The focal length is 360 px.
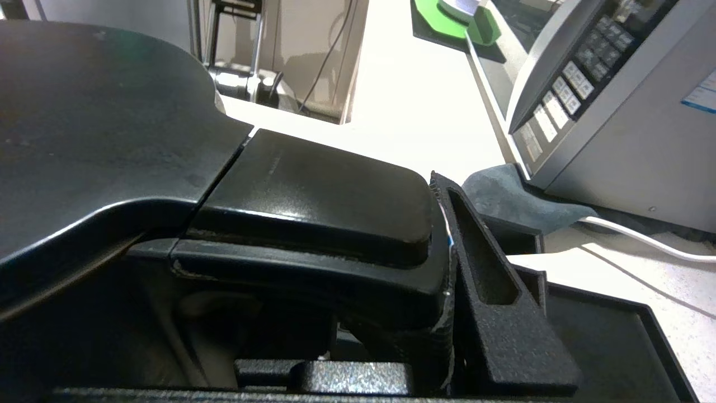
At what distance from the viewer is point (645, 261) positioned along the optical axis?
45.8cm

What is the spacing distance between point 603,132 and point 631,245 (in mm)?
182

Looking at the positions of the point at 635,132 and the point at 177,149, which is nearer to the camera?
the point at 177,149

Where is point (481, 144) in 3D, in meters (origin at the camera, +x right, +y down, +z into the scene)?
(0.186, -0.091, 0.556)

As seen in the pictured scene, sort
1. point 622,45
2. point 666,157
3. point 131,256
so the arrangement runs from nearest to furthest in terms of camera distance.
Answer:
point 131,256 < point 622,45 < point 666,157

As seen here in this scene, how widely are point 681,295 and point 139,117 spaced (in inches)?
23.08

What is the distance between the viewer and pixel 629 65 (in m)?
0.339

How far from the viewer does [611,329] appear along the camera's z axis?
1.193ft

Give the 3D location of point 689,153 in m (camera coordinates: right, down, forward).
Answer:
(0.369, -0.055, 0.401)

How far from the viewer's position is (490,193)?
1.397ft

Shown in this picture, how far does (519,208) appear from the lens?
0.416 metres

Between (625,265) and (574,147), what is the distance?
6.64 inches

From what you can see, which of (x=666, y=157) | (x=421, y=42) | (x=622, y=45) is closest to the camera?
(x=622, y=45)

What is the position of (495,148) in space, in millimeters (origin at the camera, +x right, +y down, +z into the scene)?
(209, -85, 558)

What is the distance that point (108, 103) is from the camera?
77 millimetres

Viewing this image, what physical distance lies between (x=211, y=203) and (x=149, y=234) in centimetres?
1.3

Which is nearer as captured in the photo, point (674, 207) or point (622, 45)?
point (622, 45)

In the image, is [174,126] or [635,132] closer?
[174,126]

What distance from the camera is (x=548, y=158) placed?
16.59 inches

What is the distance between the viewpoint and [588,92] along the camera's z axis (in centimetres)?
37.8

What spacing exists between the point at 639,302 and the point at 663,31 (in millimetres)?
270

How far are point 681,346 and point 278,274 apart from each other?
0.509 metres

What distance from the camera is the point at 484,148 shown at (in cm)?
54.9
